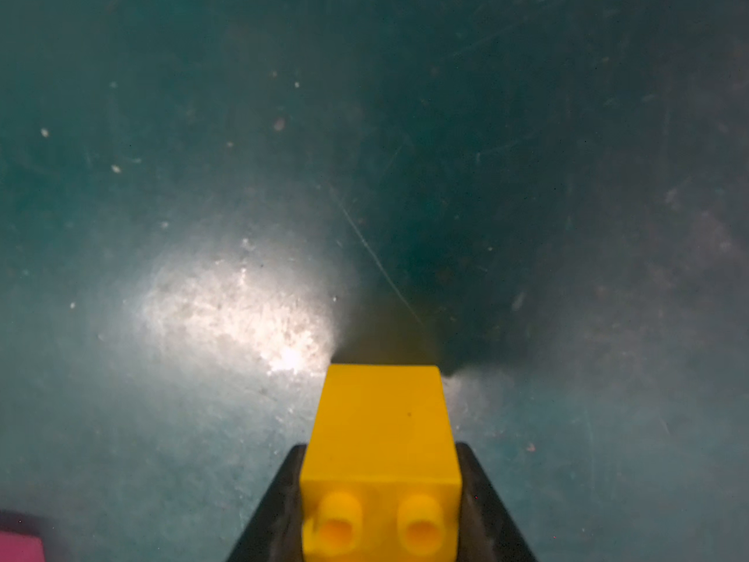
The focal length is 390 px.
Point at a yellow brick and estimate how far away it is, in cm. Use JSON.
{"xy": [381, 477], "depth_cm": 7.5}
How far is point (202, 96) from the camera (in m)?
0.098
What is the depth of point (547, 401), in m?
0.115
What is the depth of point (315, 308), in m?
0.112
